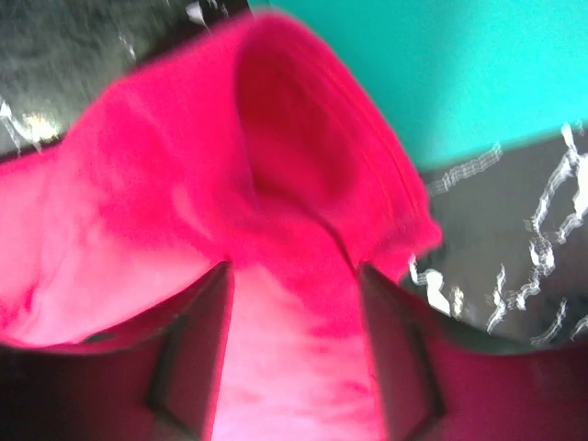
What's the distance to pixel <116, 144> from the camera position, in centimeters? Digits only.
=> 12.0
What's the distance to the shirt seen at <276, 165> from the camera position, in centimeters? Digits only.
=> 12.8
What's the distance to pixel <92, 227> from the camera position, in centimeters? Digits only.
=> 14.0
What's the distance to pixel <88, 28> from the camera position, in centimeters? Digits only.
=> 9.9
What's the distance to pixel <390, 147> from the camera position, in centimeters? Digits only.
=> 12.1
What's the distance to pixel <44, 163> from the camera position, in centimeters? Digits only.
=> 12.6
